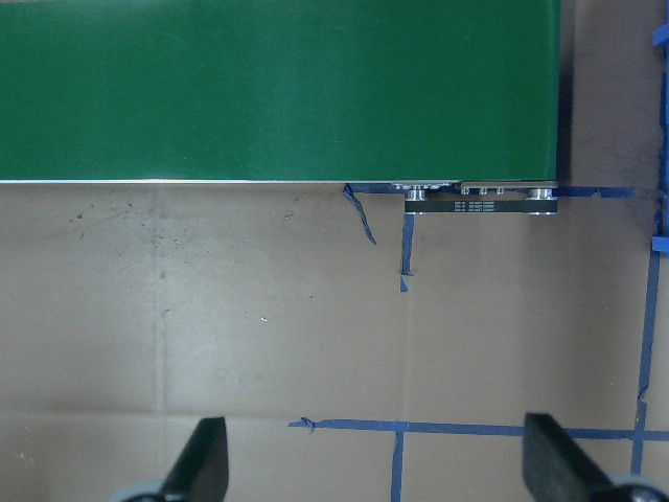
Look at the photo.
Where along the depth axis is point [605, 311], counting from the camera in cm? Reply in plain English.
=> Roughly 47.2cm from the viewpoint.
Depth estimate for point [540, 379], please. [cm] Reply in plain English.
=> Point [540, 379] sits about 48.1cm away.
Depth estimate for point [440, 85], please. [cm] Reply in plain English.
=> Looks like 39.4cm.
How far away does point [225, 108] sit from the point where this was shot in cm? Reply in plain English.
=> Looks like 40.3cm.
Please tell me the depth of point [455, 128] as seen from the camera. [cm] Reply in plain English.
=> Maybe 39.6cm.
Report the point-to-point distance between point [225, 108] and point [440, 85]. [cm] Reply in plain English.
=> They're about 17.7cm apart.
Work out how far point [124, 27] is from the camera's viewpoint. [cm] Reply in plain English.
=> 40.1cm or so.
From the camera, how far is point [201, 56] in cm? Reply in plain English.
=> I'd say 40.1cm.
